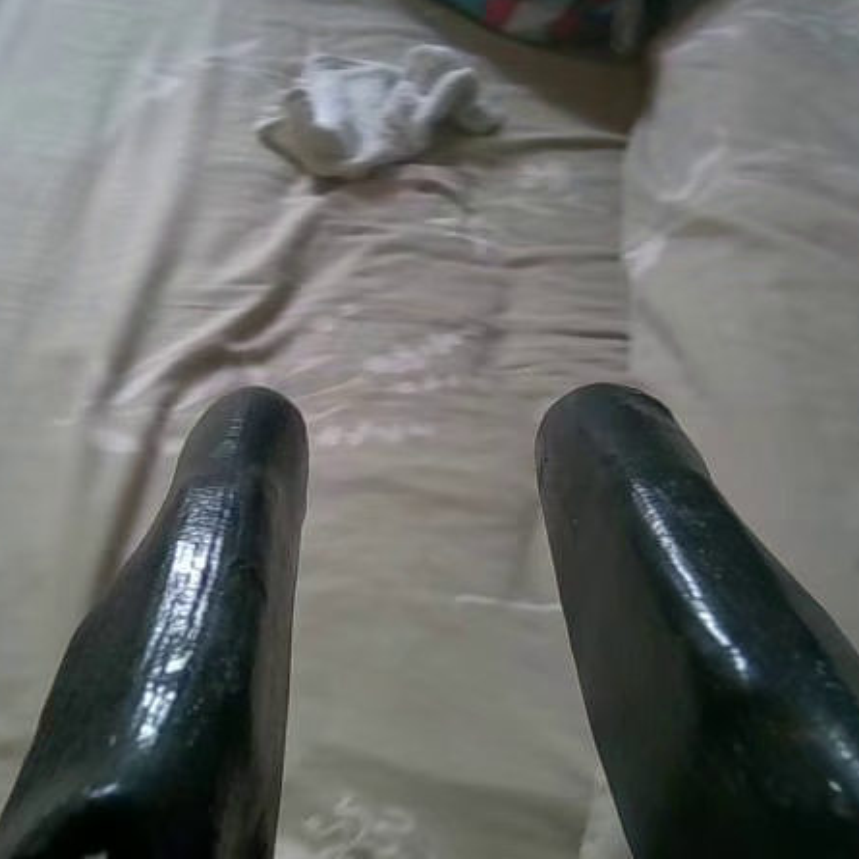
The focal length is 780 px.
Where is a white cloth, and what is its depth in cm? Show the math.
Location: (371, 109)
Opposite edges: (263, 140), (476, 69)
Span in pixels = √((476 - 263)² + (140 - 69)²) = 225 px
Real span ≈ 18.5 cm
Distance = focal length × real span / span in pixels = 780 × 18.5 / 225 = 64.1 cm
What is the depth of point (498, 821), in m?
0.31
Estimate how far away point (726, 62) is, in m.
0.55
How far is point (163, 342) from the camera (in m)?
0.48
